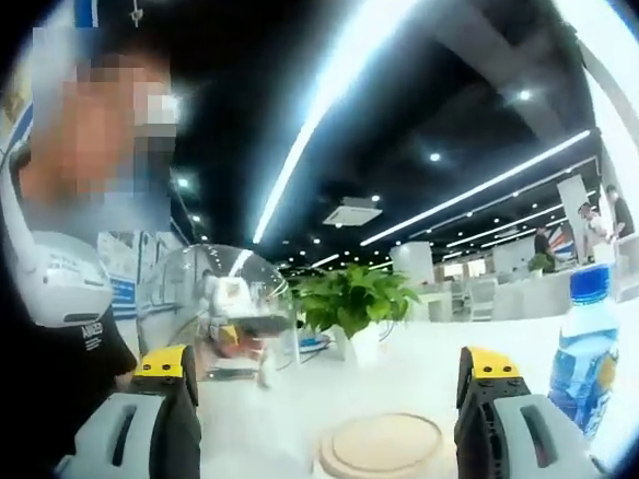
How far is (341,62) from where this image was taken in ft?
5.19

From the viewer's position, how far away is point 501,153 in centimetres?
247.8

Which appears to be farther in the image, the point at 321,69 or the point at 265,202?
the point at 265,202

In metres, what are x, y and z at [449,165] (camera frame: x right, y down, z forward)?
(1.936, -1.113, 2.964)

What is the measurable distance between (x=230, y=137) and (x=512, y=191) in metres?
4.95

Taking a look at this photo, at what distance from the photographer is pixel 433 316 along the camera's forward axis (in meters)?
3.68

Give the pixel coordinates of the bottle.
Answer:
(581, 347)

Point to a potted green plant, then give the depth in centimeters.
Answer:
(351, 303), 63.1 centimeters

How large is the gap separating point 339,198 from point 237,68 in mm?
2777

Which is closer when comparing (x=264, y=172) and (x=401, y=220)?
(x=264, y=172)

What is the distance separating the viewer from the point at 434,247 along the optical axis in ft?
17.97

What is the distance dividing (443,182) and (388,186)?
0.95 metres

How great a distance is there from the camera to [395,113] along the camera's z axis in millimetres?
2233

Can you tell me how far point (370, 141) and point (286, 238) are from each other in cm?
350.2

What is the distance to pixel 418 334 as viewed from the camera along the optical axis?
93.5 centimetres

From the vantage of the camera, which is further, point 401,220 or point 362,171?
point 401,220

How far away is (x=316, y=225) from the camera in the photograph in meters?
5.01

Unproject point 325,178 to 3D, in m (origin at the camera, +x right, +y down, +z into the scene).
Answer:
(0.090, -0.934, 3.487)

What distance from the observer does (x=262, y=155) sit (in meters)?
2.88

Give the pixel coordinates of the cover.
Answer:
(215, 303)
